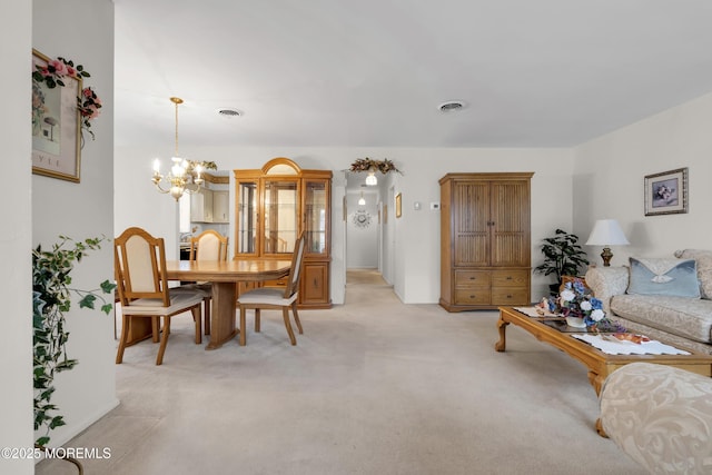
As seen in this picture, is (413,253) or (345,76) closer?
(345,76)

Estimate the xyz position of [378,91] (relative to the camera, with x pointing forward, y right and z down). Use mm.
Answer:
(2906, 220, -1404)

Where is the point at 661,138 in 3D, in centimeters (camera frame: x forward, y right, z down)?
(335, 339, -110)

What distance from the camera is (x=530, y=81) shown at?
2701 mm

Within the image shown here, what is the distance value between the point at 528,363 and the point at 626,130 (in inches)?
132

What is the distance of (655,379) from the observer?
65cm

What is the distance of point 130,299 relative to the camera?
254cm

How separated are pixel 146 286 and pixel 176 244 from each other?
2.51 metres

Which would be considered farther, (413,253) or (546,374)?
(413,253)

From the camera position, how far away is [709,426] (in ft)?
1.68

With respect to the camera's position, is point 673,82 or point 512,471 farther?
point 673,82

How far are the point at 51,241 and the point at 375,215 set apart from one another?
8916 mm

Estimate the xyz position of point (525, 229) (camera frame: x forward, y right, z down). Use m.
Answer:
(4.13, 2.32, -0.11)

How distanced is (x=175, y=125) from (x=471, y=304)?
453 centimetres

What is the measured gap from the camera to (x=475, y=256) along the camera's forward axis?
4164 mm

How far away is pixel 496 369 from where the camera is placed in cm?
233

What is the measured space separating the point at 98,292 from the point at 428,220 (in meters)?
4.02

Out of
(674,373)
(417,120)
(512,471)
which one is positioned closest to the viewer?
(674,373)

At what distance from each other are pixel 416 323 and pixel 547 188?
312 cm

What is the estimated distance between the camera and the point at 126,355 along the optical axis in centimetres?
256

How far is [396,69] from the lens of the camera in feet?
8.27

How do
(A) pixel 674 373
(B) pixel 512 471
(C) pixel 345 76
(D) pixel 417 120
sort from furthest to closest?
(D) pixel 417 120
(C) pixel 345 76
(B) pixel 512 471
(A) pixel 674 373

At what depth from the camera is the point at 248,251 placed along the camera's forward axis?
4.41 metres
